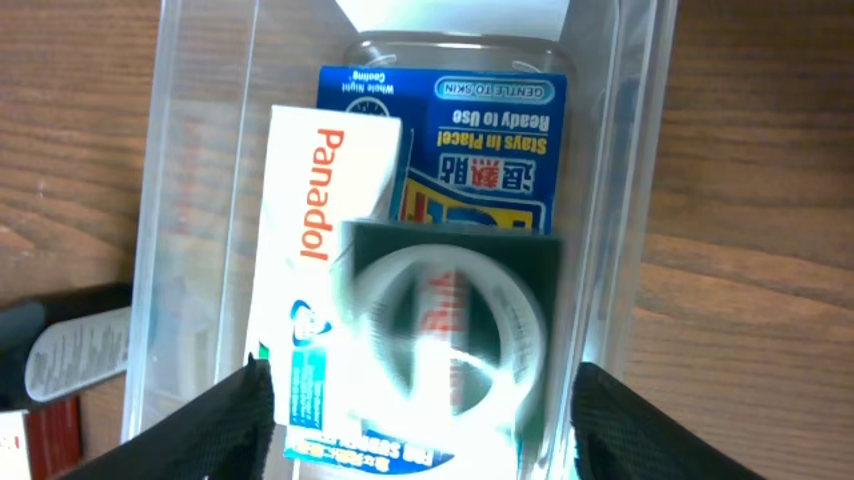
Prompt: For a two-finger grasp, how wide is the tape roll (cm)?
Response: 6.1 cm

